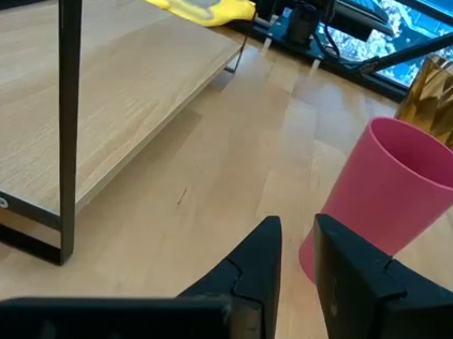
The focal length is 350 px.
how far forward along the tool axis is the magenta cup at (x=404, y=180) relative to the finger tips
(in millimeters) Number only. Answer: 95
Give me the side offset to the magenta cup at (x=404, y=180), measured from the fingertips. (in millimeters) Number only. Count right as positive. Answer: 72
